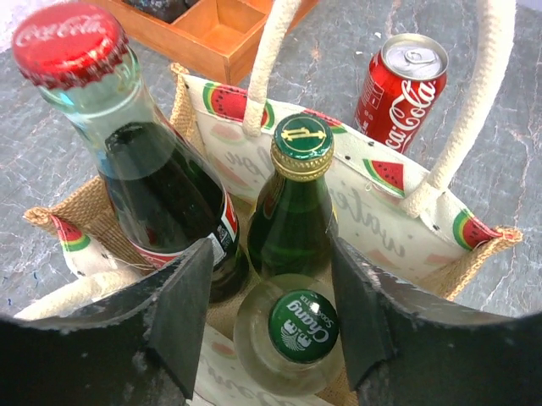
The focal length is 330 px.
Operator: whats the distance gripper tips -> the green cap located at column 303, row 320
Measure in centimetres.
Robot: That's about 3.8 cm.
Operator: How far are the fingers' ends from the Coca-Cola bottle located at column 170, row 200? Measure in centimetres.
Robot: I estimate 4.8 cm.
Operator: Which way to the red cap located at column 69, row 44 from the tool tip, left or right?
Robot: Left, as far as I can tell.
